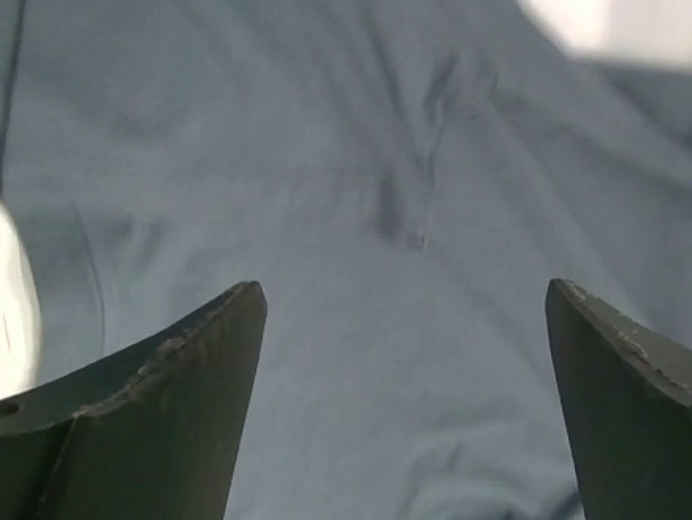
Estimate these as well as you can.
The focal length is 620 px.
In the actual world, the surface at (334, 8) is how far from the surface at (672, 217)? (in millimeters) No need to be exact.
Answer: Approximately 278 millimeters.
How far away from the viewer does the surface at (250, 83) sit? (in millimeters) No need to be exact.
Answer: Approximately 278 millimeters.
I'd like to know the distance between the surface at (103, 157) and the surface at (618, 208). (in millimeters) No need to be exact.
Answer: Approximately 302 millimeters.
